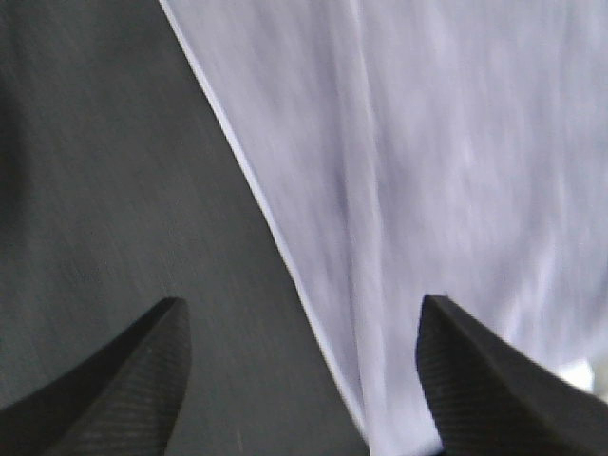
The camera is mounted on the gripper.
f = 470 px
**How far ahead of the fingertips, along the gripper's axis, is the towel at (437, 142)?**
19 cm.

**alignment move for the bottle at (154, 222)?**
Not in this picture.

